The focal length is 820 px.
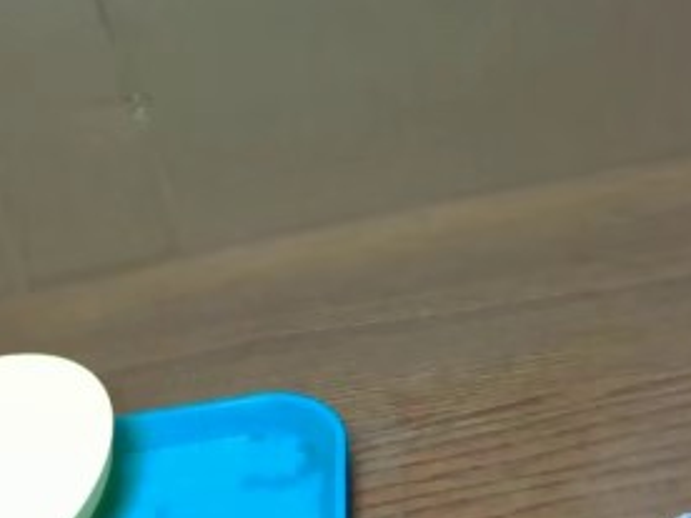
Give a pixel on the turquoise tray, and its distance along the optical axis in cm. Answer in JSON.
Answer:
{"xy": [254, 476], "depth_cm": 38.4}

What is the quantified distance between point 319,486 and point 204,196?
32.1 cm

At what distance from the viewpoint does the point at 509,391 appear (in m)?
0.41

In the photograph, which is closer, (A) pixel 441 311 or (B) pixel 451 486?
(B) pixel 451 486

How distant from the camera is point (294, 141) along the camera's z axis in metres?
0.61

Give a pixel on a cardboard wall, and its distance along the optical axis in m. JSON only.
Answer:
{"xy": [276, 16], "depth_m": 0.575}

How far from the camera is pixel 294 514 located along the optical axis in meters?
0.36

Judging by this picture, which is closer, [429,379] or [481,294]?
[429,379]

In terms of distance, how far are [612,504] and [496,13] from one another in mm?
361

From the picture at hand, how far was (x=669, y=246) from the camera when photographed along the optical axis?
0.50 metres

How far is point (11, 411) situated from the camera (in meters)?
0.43

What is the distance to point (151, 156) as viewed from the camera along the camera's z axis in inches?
24.35

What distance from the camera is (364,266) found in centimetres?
56.4

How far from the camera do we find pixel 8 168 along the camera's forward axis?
622 mm

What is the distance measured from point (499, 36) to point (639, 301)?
0.23 meters

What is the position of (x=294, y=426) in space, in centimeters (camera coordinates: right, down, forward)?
(-2.6, 8.3, 40.4)

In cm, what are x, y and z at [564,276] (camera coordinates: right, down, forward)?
(12.8, 1.0, 49.7)

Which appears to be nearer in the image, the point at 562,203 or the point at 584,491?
the point at 584,491

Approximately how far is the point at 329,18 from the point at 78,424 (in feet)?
1.09
